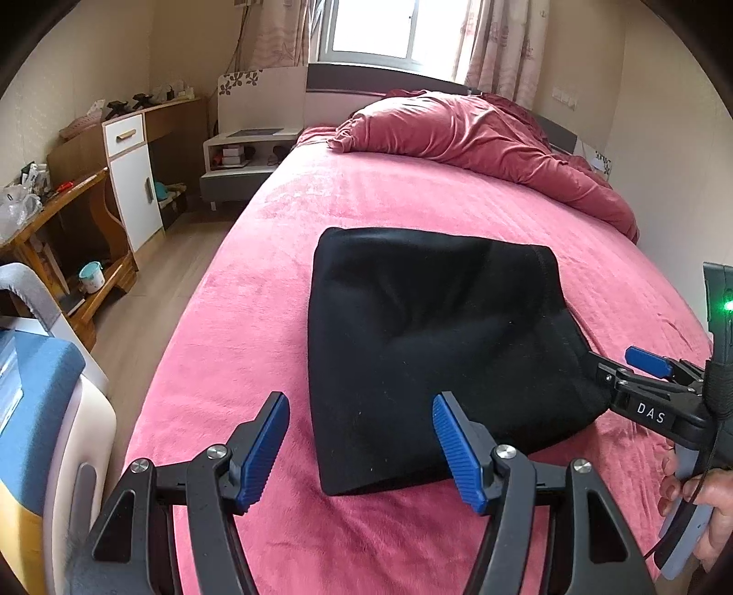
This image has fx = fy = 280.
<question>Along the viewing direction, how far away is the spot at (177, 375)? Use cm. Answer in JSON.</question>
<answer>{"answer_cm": 22.5}</answer>
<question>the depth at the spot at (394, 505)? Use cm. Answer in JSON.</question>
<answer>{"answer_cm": 17.5}</answer>
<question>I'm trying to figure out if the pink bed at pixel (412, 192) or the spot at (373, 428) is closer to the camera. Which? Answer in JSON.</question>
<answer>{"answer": "spot at (373, 428)"}</answer>
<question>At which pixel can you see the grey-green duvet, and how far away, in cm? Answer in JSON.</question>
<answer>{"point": null, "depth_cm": null}</answer>
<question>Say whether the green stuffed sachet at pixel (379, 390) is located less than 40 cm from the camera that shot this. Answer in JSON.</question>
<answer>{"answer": null}</answer>
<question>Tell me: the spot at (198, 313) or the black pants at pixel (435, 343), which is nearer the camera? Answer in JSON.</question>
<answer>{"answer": "black pants at pixel (435, 343)"}</answer>
